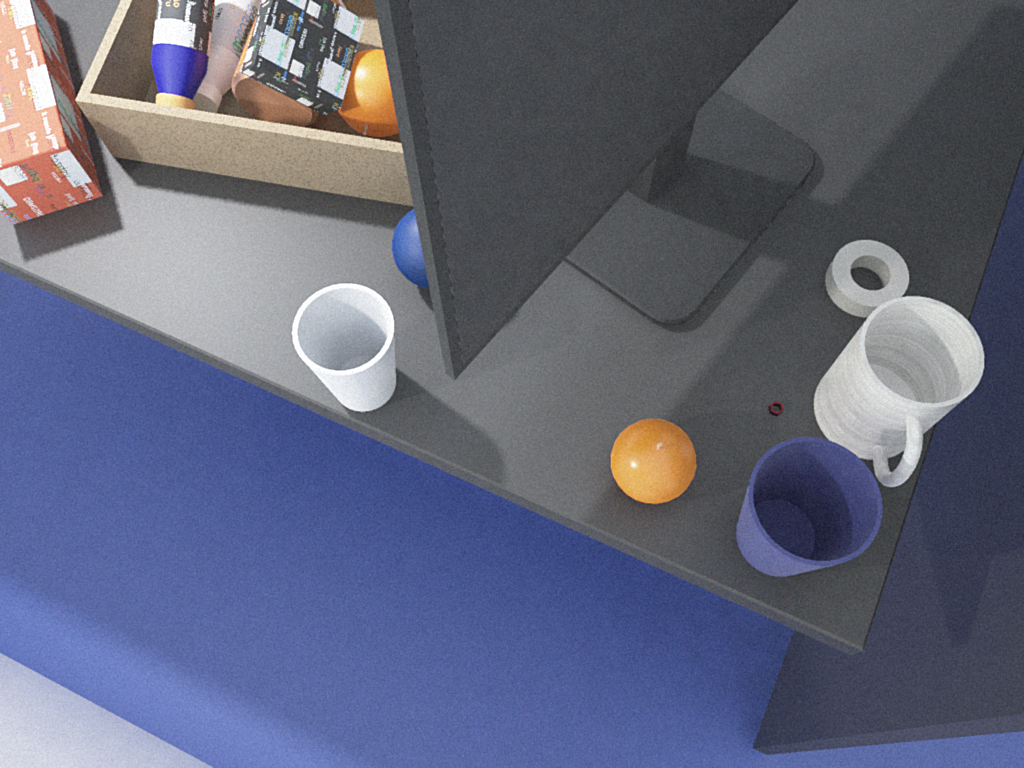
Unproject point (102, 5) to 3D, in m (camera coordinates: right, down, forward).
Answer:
(-0.386, -0.357, 0.903)

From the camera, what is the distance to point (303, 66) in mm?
748

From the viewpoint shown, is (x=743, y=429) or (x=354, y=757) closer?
(x=743, y=429)

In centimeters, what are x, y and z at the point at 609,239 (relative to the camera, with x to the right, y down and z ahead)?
(8.0, -11.9, 78.8)

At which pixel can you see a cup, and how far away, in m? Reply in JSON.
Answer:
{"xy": [349, 343], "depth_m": 0.738}

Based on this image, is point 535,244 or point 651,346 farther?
point 651,346

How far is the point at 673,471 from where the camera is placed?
668 millimetres

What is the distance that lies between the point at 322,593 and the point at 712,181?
0.88 m

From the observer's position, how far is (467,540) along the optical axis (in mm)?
1420

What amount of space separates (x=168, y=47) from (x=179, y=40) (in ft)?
0.04

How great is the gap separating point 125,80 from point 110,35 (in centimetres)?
3.9

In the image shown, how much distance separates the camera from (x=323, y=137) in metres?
0.75

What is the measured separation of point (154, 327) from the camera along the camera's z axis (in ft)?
2.54

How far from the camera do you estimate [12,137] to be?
0.76 metres

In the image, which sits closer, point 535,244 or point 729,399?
point 535,244

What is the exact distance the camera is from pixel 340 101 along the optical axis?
0.77 m

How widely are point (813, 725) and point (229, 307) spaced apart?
765mm

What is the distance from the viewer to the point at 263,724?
1.32 metres
